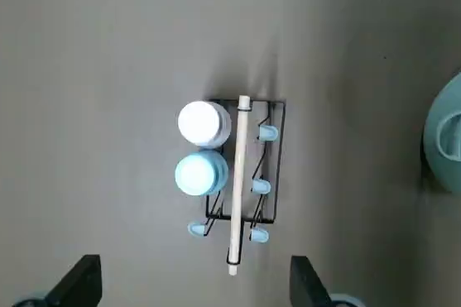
[request] how far ahead along the gripper direction is the light blue cup near (201, 172)
[reply] 283 mm
